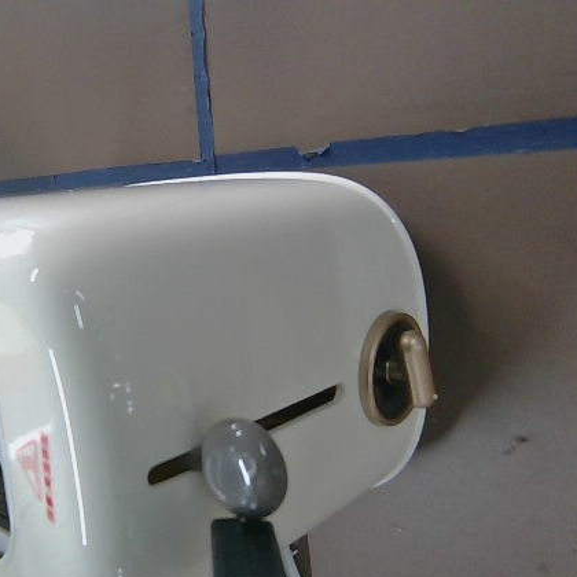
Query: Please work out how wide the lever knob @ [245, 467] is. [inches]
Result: 0.8 in.
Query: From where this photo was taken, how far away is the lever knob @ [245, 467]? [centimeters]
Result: 15.2 cm.
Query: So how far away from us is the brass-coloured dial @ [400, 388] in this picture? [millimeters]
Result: 217 mm.
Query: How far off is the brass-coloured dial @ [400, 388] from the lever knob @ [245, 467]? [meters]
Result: 0.088 m.
